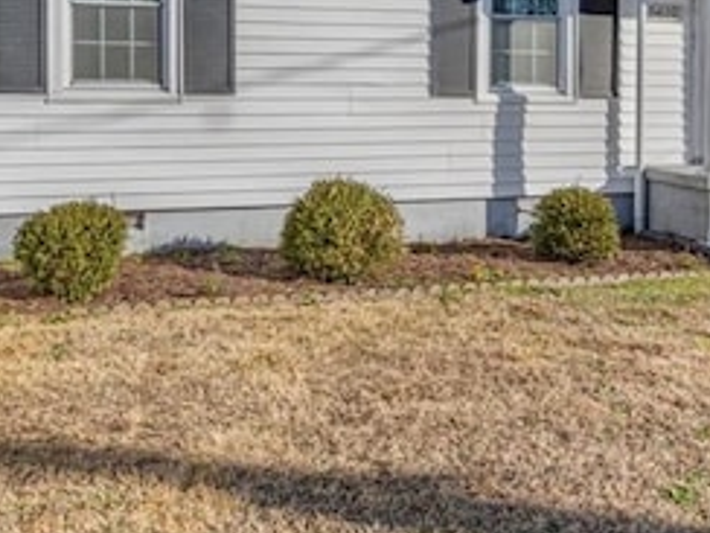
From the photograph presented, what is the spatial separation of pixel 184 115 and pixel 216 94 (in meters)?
0.31

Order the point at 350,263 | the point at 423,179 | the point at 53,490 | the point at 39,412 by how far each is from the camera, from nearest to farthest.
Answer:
the point at 53,490 < the point at 39,412 < the point at 350,263 < the point at 423,179

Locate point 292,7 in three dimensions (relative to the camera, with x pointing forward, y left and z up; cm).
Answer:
(860, 53, 224)

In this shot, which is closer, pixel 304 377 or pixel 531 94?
pixel 304 377

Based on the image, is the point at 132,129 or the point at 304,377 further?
the point at 132,129

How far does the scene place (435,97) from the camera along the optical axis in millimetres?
8932

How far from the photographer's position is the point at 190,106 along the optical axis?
847 centimetres

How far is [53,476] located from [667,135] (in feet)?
23.4

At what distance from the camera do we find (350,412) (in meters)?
4.58

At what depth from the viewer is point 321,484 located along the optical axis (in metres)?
3.76

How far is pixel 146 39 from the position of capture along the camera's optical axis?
835 cm

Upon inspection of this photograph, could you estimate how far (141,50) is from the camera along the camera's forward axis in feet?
27.4

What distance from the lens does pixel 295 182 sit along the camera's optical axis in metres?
8.83

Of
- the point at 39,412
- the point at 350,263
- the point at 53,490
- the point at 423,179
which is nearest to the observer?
the point at 53,490

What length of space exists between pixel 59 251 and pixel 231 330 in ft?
5.20

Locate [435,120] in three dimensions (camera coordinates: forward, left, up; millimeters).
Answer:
(8993, -733, 1322)

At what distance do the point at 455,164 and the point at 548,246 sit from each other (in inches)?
52.9

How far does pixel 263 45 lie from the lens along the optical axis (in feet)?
28.1

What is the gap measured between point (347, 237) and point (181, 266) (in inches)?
59.2

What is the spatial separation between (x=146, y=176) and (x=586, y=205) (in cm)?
361

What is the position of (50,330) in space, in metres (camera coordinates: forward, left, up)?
(6.36, 1.78, -0.35)

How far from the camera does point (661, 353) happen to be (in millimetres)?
5351

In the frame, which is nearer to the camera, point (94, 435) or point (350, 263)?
point (94, 435)
